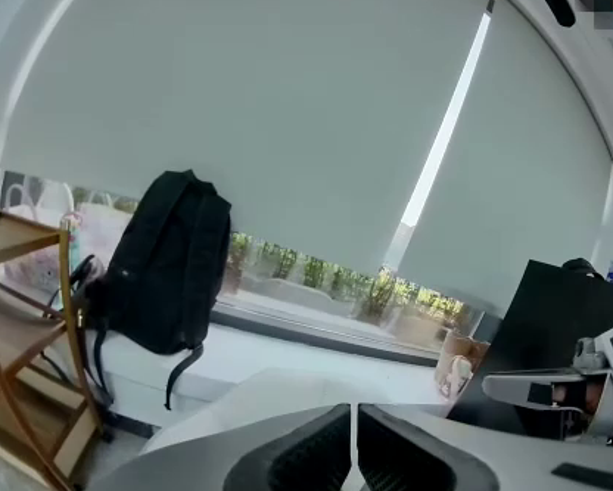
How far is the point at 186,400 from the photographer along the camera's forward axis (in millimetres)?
507

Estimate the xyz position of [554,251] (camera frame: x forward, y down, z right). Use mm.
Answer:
(829, -55, 1444)

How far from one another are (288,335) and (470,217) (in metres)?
0.880

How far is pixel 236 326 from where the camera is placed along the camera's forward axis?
2.651 feet

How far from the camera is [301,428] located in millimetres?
69

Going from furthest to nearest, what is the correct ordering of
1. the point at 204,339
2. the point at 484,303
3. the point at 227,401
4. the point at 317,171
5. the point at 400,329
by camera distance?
the point at 400,329, the point at 484,303, the point at 317,171, the point at 204,339, the point at 227,401

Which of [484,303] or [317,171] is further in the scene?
[484,303]

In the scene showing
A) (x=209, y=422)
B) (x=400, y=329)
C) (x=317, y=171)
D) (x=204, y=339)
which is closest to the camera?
(x=209, y=422)

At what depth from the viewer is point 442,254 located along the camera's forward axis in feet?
2.473

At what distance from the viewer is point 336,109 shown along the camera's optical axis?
0.679 m

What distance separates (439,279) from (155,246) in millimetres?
957

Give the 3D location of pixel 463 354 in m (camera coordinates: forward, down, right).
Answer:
(0.711, 0.449, 0.662)

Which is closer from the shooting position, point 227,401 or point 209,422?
point 209,422

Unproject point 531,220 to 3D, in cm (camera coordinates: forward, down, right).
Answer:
(78.3, -19.3, 109.8)

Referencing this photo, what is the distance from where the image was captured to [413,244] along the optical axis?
0.739 m

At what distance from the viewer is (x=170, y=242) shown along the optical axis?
59.2 cm

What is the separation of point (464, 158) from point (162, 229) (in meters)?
1.032

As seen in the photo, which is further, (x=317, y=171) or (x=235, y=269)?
(x=235, y=269)

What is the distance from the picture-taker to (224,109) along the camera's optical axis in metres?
0.649

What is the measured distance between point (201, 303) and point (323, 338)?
498 mm

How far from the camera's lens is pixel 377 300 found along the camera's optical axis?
1172mm

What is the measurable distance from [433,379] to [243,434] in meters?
1.088

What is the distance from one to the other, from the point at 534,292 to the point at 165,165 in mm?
1235
